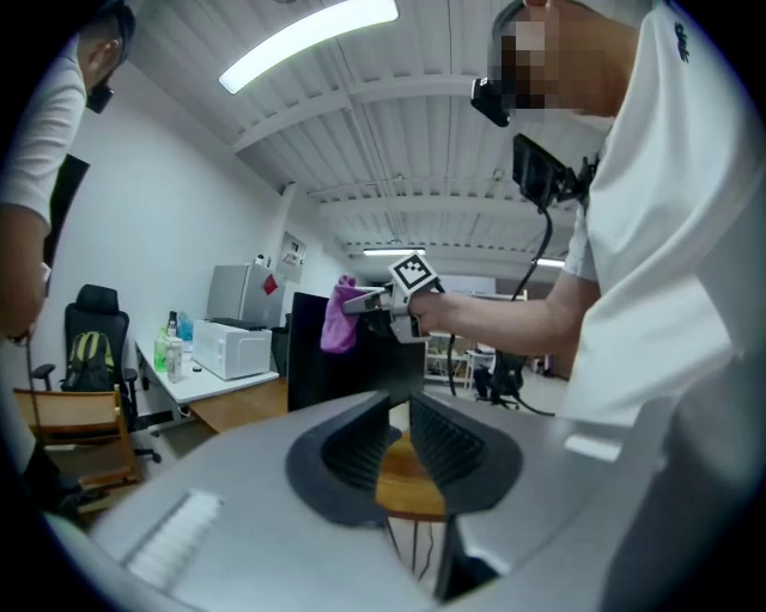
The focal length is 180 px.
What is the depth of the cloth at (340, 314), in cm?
34.9
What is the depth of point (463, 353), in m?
3.206
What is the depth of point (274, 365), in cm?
116.3
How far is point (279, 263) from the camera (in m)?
1.883
